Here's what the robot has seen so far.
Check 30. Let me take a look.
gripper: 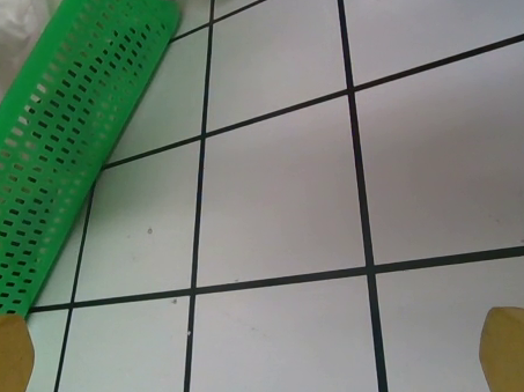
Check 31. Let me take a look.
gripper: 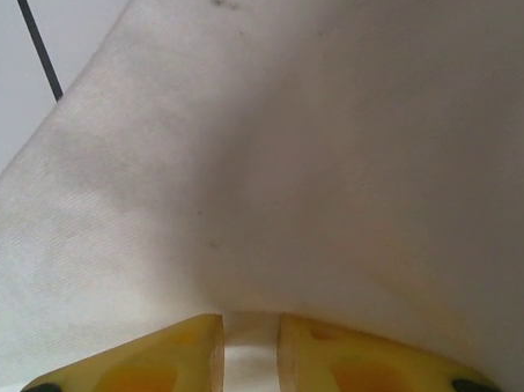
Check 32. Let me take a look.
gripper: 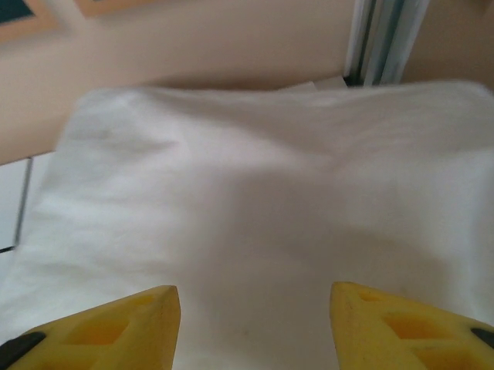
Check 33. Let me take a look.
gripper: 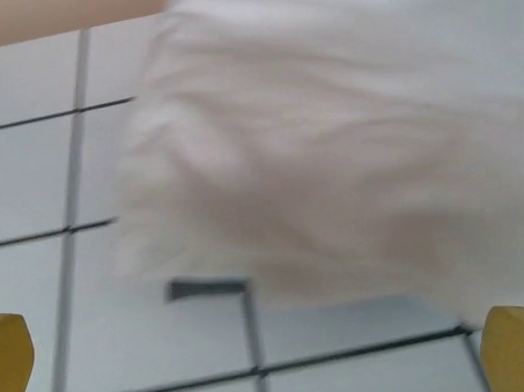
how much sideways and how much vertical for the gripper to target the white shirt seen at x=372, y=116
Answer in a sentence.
Go 5.2 cm right and 0.5 cm up.
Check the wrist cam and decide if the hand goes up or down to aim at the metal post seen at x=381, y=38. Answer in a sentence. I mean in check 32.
Go up to aim at the metal post seen at x=381, y=38.
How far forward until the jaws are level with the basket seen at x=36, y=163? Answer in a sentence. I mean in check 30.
I'd say 17.8 cm.
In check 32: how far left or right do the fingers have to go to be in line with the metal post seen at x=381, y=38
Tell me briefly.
Around 12.0 cm right.
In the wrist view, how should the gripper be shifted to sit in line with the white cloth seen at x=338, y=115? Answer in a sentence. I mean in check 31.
Move 1.7 cm right and 4.1 cm up.
